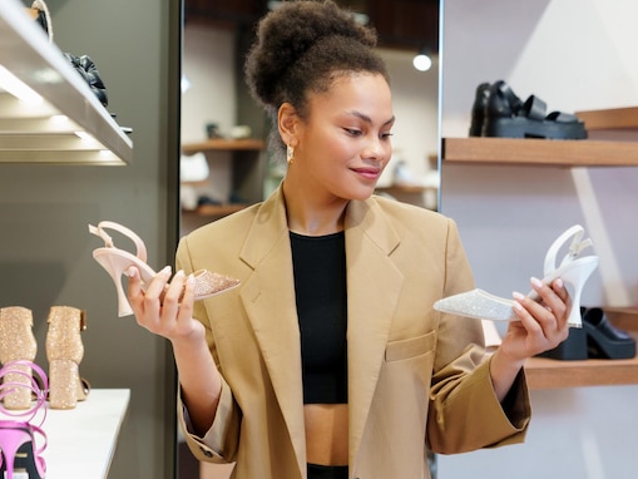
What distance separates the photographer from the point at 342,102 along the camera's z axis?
1532 mm

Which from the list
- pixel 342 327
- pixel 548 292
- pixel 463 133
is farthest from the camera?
pixel 463 133

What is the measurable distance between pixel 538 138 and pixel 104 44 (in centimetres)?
131

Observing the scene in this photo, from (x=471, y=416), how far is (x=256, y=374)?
378 mm

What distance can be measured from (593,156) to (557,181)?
1.00 feet

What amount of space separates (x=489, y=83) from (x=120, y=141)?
1397 mm

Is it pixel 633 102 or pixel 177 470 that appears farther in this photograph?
pixel 633 102

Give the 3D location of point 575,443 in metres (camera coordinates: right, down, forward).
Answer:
(0.88, 0.70, 3.04)

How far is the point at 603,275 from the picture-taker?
305cm

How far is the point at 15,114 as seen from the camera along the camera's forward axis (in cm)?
125

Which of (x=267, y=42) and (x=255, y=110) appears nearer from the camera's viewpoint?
(x=267, y=42)

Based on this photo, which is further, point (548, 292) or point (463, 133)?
point (463, 133)

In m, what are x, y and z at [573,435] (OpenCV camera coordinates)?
(0.87, 0.67, 3.03)

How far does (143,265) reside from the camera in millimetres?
1320

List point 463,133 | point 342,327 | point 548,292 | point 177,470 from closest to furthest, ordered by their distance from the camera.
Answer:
point 548,292
point 342,327
point 177,470
point 463,133

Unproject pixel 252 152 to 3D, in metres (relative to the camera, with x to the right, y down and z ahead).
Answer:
(-0.19, -0.25, 2.53)

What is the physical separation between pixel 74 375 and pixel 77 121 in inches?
40.1

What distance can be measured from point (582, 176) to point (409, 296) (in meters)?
1.64

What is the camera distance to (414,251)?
5.30ft

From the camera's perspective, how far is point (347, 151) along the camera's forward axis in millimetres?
1502

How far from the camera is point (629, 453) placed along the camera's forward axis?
3.12 meters

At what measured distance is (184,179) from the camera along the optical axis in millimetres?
2449

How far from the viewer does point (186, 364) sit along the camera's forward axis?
4.59ft
